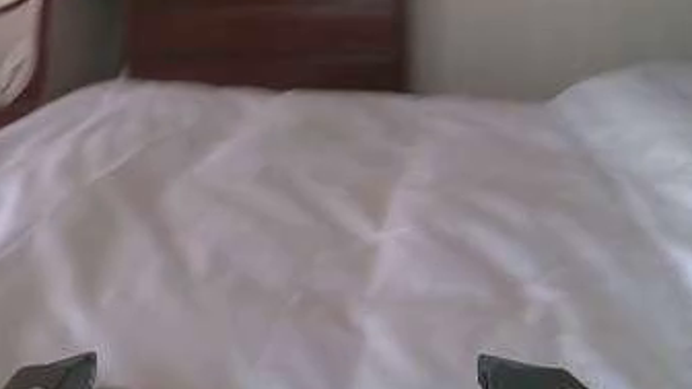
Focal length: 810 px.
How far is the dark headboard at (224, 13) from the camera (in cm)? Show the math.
Actual size ≈ 108.9 cm
Edges: (126, 13), (404, 13)
Size in pixels = 404 - 126 = 278 px
Distance = focal length × actual size / size in pixels = 810 × 108.9 / 278 = 317.3 cm
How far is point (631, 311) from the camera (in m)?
0.662
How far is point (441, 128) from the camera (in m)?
1.304
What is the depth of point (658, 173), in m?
0.934
